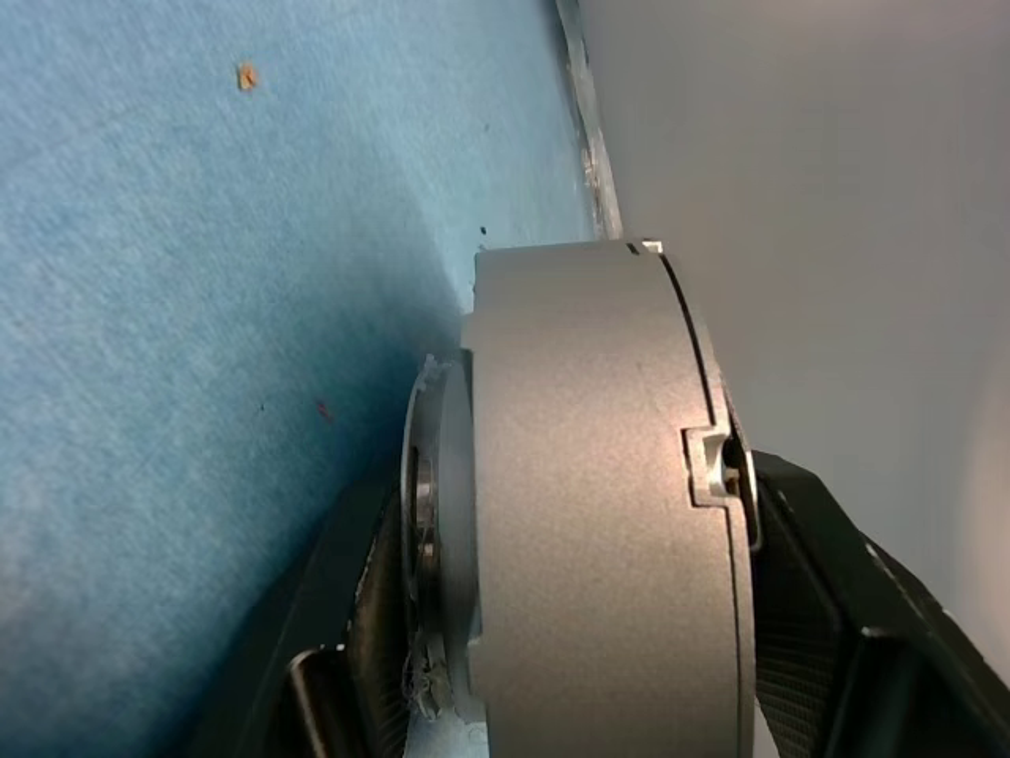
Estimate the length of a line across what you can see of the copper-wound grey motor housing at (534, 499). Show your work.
True span ≈ 4.3 cm
Edges: (403, 501), (753, 498)
Span in pixels = √((753 − 403)² + (501 − 498)²) = 350 px
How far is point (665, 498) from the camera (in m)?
0.066
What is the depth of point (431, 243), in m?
0.165
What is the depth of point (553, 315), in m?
0.079
